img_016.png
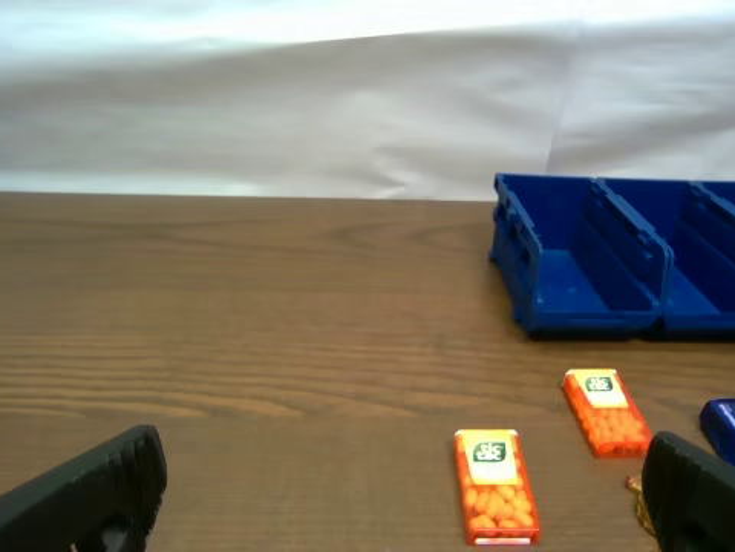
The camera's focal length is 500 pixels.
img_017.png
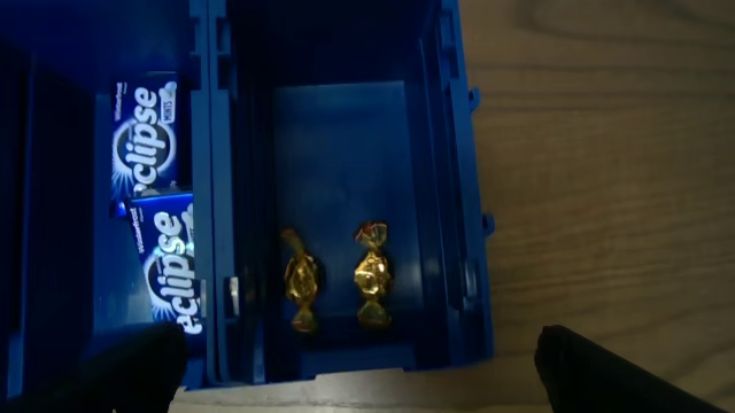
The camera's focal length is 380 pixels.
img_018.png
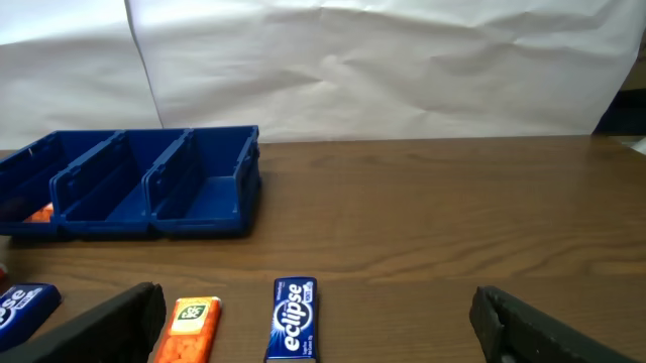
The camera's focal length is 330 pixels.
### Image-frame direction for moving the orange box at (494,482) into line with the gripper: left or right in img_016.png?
left

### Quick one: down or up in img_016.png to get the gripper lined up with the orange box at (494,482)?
down

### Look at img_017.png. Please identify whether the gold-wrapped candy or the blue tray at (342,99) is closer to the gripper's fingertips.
gold-wrapped candy

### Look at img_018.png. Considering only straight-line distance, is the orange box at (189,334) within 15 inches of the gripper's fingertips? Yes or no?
Yes.

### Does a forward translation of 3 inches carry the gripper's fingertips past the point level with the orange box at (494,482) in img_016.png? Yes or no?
No.

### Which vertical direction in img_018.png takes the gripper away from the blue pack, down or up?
up

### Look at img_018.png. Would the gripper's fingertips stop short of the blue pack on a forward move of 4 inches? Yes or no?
No.

